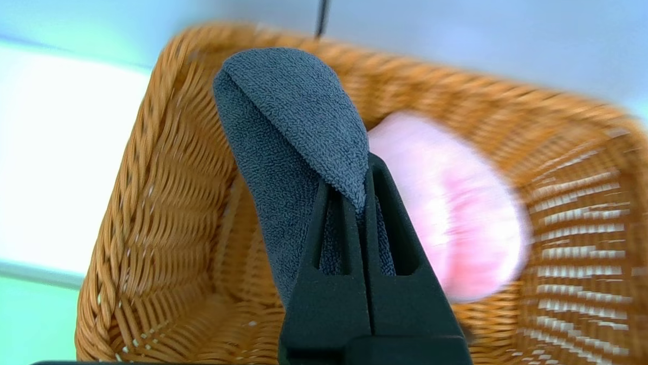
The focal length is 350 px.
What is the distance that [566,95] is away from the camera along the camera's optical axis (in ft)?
0.711

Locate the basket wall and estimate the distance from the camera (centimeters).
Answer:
[150,200], 18.5 centimeters

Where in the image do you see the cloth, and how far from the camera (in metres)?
(291, 117), 0.122 metres

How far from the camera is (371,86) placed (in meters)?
0.216

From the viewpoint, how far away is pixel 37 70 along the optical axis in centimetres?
27.6

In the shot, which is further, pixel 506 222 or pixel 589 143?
pixel 589 143

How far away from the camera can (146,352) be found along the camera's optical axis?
0.548ft

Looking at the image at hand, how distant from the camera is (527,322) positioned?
24.6 cm

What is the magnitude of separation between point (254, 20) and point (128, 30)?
9.6cm

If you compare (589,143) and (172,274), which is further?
(589,143)

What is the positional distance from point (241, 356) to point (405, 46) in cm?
19.5

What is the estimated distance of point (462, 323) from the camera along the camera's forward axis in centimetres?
25.1

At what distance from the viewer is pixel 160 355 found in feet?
0.559

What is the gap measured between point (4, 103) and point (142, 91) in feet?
0.337

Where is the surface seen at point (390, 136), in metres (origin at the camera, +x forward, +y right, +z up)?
(0.199, 0.038, 0.026)

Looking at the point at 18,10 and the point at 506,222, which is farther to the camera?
the point at 18,10

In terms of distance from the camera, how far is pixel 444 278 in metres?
0.178

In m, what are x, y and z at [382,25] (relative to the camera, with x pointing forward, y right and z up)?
(0.188, 0.031, 0.084)

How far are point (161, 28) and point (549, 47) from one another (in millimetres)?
227
